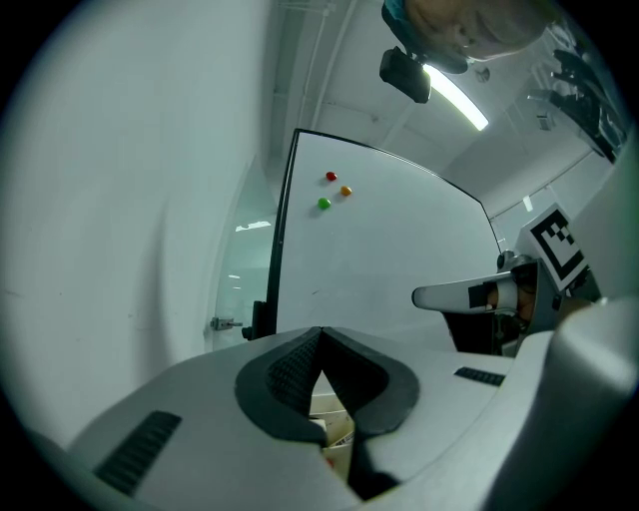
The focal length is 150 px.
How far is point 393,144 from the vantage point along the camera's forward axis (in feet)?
6.64

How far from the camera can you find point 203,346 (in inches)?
22.80

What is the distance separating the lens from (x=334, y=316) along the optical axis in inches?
10.28

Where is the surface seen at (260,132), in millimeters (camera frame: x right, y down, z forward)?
(-644, -1325, 1289)

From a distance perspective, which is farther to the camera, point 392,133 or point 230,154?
point 392,133

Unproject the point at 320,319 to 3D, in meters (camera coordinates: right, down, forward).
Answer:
(0.001, 0.114, 0.254)

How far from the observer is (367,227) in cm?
34.6

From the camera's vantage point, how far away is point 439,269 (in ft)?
1.19

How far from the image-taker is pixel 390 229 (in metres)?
0.36

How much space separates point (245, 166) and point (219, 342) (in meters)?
1.32

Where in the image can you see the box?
(329, 420)

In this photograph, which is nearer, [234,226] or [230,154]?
[230,154]

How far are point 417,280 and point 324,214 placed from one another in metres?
0.28

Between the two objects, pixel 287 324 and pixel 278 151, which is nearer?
pixel 287 324

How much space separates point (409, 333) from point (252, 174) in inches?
61.51

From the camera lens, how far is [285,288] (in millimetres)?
258

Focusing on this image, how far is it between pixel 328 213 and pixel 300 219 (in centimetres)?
6.9

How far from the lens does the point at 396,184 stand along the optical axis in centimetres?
43.9
